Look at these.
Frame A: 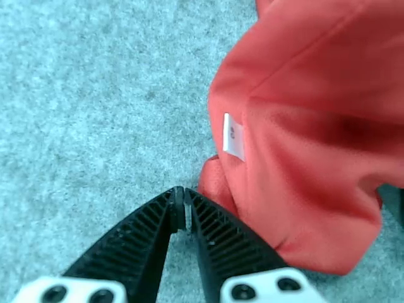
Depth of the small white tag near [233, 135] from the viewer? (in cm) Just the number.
12.4
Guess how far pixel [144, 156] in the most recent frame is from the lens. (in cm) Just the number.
14.0
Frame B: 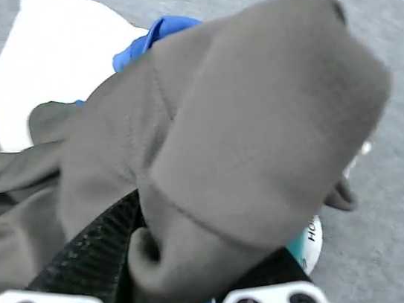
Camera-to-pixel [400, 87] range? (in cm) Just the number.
30.9
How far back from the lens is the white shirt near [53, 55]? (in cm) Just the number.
30.0
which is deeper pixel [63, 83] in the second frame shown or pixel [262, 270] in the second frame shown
pixel [63, 83] in the second frame shown
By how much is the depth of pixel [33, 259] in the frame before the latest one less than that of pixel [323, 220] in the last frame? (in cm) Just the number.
15.8
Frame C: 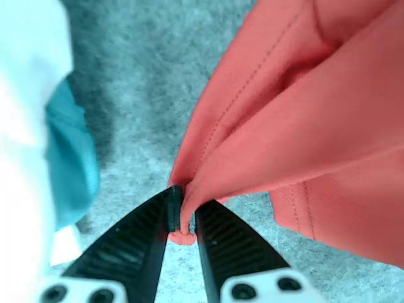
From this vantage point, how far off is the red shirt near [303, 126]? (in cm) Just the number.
10.7
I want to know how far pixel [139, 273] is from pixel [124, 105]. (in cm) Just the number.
6.4
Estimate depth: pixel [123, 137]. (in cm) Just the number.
12.4
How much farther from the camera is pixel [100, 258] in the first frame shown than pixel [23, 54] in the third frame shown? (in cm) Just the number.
2.6
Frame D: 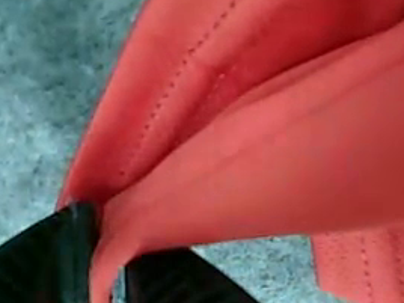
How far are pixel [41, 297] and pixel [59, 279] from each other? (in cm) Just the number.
1.2
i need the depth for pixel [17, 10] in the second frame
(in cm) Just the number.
30.6
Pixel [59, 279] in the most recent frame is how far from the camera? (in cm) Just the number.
11.5
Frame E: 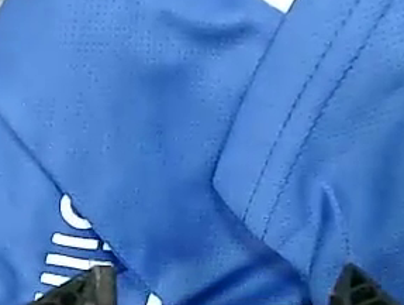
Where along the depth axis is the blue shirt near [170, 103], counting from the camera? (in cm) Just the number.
16.2
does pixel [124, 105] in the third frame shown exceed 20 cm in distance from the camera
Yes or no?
No.
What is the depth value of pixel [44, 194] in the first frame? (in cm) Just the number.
13.6
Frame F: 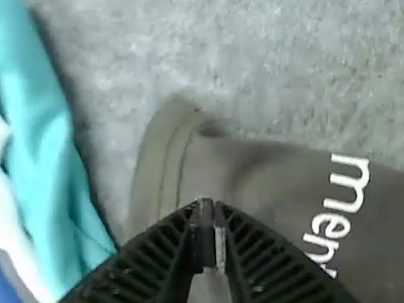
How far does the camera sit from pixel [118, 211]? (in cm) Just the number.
17.8
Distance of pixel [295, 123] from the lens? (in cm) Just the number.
16.8
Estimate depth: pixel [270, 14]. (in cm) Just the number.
15.8
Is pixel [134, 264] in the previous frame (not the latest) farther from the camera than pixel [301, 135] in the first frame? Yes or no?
Yes.
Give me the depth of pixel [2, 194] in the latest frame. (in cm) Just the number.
16.5
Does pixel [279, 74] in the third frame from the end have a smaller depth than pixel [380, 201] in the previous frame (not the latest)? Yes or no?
Yes.
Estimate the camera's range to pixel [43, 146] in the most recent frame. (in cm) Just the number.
16.3
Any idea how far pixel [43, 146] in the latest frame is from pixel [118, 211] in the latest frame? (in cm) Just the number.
3.7
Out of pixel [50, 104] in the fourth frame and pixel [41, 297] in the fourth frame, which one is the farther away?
pixel [50, 104] in the fourth frame
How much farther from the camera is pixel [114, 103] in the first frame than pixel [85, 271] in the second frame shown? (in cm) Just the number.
5.5
